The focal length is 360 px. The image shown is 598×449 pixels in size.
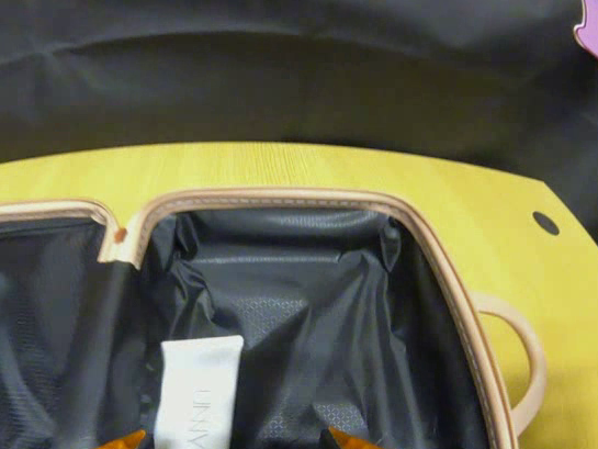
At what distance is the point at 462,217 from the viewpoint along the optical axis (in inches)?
16.60

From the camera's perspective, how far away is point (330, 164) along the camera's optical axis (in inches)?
17.81

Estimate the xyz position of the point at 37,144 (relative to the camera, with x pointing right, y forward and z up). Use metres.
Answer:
(-0.338, 0.371, 0.147)

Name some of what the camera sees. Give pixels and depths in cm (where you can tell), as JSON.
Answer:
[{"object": "open suitcase", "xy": [312, 206], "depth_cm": 27.6}, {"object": "white tube", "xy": [193, 444]}]

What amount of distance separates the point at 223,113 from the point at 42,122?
23.6 centimetres

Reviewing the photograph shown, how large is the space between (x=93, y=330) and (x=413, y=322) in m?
0.213

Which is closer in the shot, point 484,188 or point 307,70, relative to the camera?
point 307,70

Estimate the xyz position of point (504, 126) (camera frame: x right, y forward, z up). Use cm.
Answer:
(33.1, 47.9, 19.5)

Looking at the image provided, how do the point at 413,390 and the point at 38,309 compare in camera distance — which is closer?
the point at 38,309

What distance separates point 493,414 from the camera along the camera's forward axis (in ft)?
0.494

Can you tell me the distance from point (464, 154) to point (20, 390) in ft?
2.061

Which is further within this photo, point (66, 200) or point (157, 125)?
point (157, 125)

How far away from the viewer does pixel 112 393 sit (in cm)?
13.2

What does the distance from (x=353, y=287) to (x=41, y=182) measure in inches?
15.04

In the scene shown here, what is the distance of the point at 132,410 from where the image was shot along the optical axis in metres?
0.138

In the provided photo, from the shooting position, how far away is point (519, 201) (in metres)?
0.501

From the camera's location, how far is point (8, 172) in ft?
1.167

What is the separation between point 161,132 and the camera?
16.28 inches
